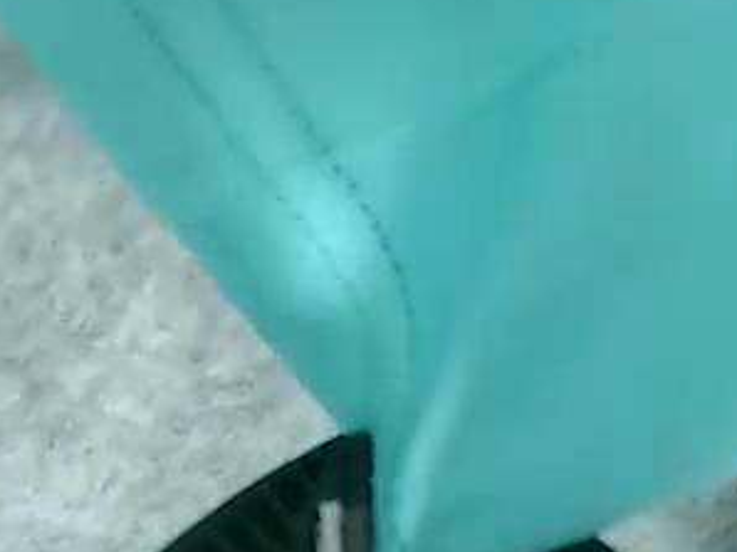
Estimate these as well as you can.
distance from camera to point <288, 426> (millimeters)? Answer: Approximately 167 millimeters.
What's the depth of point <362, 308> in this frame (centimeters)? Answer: Approximately 12 centimeters.
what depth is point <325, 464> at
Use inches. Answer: Approximately 5 inches.
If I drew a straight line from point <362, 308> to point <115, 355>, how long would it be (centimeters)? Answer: Approximately 4 centimeters.
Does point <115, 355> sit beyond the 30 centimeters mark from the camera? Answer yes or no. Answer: No.
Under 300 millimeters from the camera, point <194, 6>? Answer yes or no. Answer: Yes.
